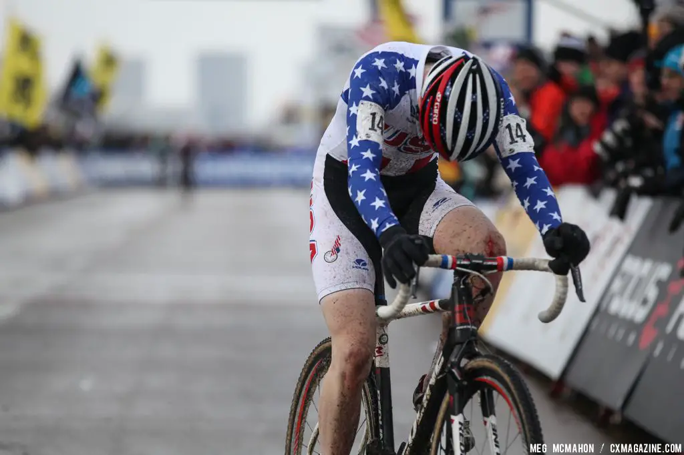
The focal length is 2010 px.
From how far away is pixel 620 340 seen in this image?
12.3 m

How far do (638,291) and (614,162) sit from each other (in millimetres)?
2680

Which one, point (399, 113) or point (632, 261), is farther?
point (632, 261)

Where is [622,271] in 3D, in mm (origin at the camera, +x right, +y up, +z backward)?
(1843, -287, -13180)

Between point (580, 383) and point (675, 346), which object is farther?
point (580, 383)

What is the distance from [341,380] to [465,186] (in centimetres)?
1599

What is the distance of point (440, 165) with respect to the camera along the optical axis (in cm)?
2578

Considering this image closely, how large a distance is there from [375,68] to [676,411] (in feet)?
11.3

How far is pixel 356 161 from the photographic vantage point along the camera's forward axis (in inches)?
290

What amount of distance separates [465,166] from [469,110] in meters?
16.7

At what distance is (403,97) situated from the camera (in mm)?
7937

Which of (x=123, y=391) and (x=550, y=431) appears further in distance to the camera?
(x=123, y=391)

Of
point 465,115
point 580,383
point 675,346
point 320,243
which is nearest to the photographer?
point 465,115

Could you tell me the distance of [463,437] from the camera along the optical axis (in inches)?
267

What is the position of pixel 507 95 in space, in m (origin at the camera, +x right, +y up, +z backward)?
(0.66, 0.52, -7.93)

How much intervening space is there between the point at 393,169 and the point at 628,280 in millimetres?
4614

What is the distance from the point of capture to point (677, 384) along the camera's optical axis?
10547mm

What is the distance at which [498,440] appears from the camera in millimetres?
6629

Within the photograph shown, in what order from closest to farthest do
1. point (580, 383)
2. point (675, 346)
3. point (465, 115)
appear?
point (465, 115), point (675, 346), point (580, 383)

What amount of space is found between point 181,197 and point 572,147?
58206 mm

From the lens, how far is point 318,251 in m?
8.19

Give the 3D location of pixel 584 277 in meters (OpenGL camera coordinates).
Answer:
(1.73, -0.36, -14.27)

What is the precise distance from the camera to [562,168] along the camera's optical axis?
1644 cm
